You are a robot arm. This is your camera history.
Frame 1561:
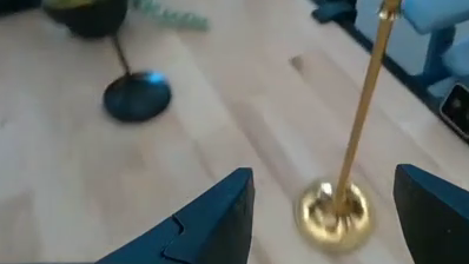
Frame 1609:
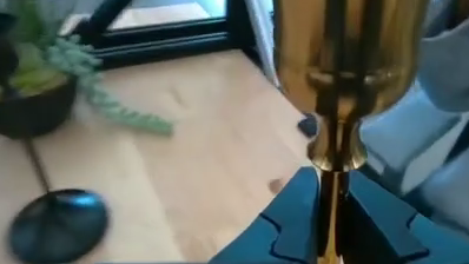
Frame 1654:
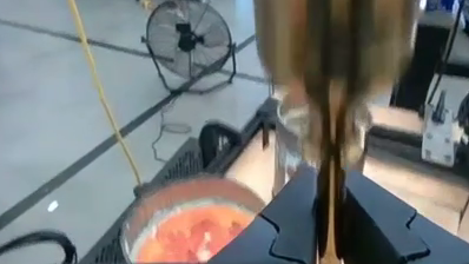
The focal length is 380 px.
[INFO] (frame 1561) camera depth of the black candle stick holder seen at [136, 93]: 40.4cm
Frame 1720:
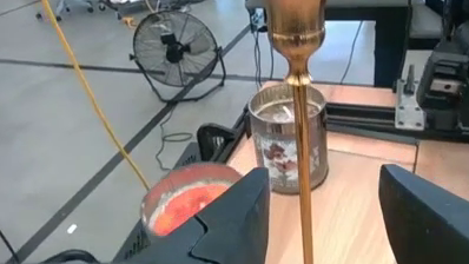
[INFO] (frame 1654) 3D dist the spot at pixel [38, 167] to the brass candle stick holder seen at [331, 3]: 221.8cm
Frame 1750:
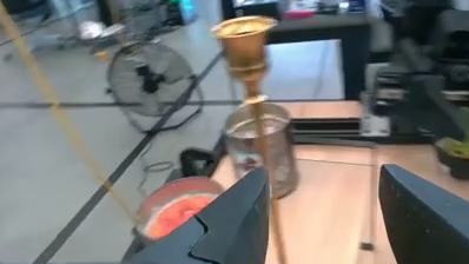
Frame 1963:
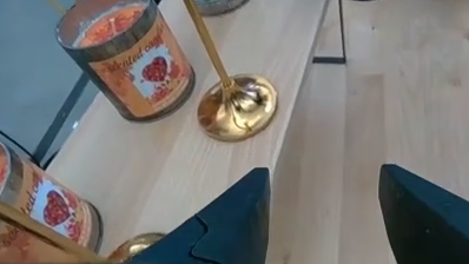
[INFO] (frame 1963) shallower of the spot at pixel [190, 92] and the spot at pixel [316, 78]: The spot at pixel [190, 92]
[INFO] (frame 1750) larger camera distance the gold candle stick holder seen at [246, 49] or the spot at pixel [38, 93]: The spot at pixel [38, 93]
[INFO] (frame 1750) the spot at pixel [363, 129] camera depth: 75.1cm
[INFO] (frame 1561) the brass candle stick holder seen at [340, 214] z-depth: 30.2cm
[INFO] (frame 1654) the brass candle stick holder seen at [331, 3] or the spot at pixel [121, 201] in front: The brass candle stick holder seen at [331, 3]
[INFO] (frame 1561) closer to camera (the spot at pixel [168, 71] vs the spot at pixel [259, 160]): The spot at pixel [259, 160]
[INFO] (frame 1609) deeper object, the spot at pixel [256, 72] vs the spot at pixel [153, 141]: The spot at pixel [256, 72]
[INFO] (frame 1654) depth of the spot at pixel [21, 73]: 293.5cm
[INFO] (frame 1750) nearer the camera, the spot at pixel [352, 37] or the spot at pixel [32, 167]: The spot at pixel [352, 37]
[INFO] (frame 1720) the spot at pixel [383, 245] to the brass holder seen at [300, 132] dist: 19.3cm
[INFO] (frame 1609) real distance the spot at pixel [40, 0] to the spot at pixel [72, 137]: 13.3cm
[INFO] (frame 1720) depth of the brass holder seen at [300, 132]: 18.3cm
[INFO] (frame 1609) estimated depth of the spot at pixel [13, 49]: 22.5cm
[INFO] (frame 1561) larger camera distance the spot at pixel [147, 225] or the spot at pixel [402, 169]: The spot at pixel [147, 225]
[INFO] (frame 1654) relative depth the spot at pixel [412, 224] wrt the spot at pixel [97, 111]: -243.9cm
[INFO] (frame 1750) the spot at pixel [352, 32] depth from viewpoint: 100.8cm
